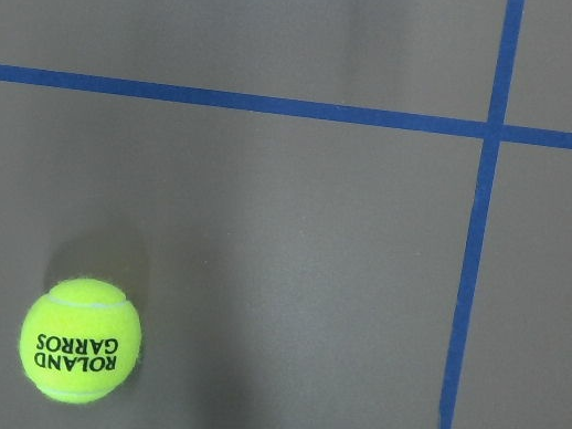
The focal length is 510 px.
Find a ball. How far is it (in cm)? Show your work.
Pixel: (81, 330)
Edges: (44, 294), (115, 386)
Span in the image = √((115 − 44)² + (386 − 294)²) = 116 px
Physical span ≈ 6.5 cm
Depth = focal length × physical span / span in the image = 510 × 6.5 / 116 = 28.6 cm
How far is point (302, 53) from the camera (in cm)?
31.6
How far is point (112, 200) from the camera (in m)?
0.330
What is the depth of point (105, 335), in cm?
27.9
